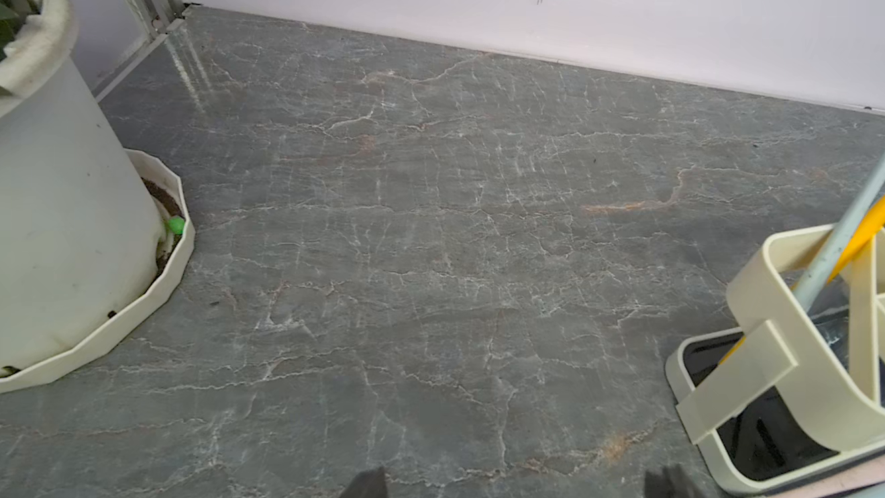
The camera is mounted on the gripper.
(1) How far to go forward till I'm level with the holder at 761,268?
Solution: 107 millimetres
(2) what's the side-to-side gap from the fingers to the holder at 761,268
Solution: right 108 millimetres
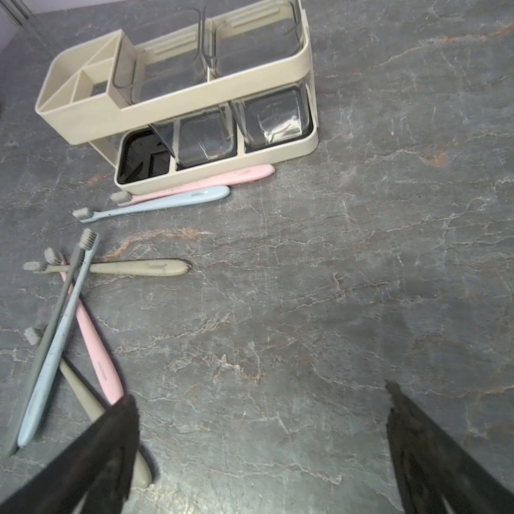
(3) How far to go forward till I'm level with the loose brushes at 65,323?
Solution: 153 millimetres
(4) what's the side-to-side gap from the fingers to the loose brushes at 65,323
Solution: left 188 millimetres
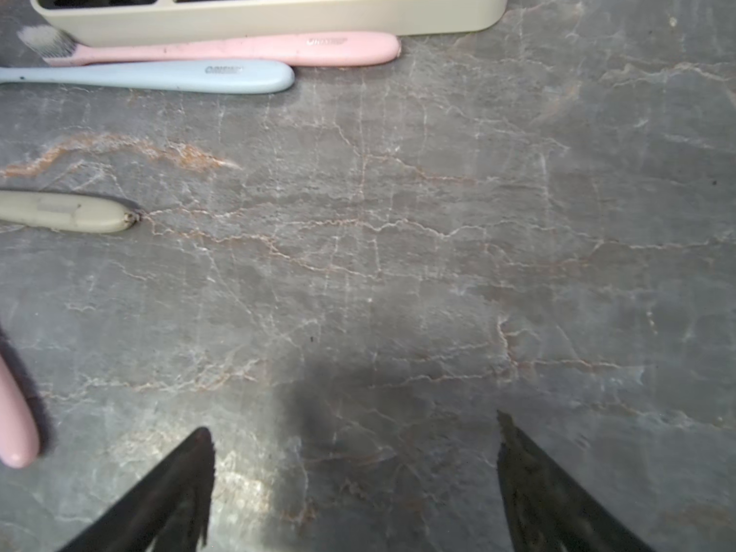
(5) How far to go forward till I'm level with the pink toothbrush at 237,48?
Solution: 118 millimetres
(6) what's the side-to-side gap from the fingers to the beige toothbrush at 33,210
Solution: left 146 millimetres
